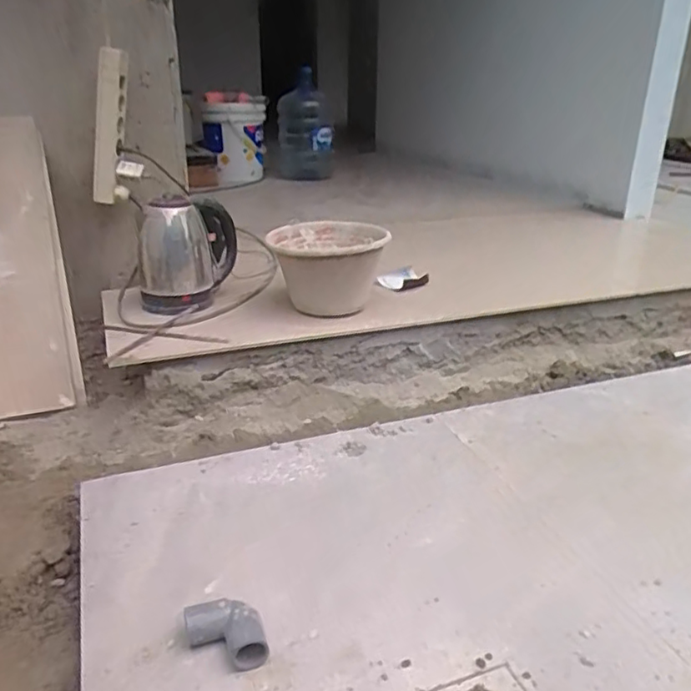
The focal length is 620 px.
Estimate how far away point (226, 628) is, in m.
0.636
